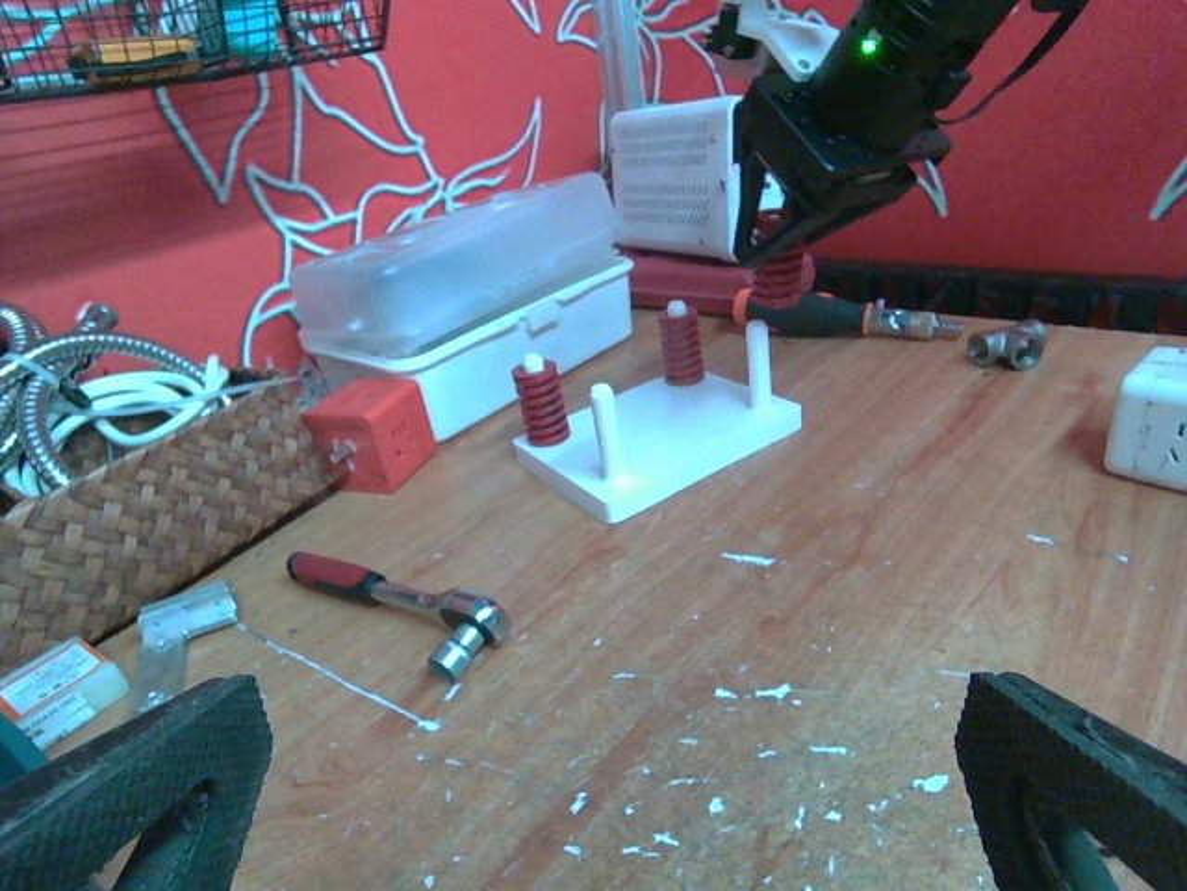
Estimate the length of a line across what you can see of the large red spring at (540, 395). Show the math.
Physical size ≈ 5.9 cm
Endpoints: (531, 357), (552, 444)
Apparent size = √((552 - 531)² + (444 - 357)²) = 89 px
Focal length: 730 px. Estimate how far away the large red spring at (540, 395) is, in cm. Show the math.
Distance = focal length × physical size / apparent size = 730 × 5.9 / 89 = 48.4 cm
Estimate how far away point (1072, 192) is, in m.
0.60
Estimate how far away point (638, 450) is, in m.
0.46
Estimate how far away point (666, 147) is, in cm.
71.0
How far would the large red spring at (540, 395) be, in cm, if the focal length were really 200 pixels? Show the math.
Distance = focal length × physical size / apparent size = 200 × 5.9 / 89 = 13.3 cm
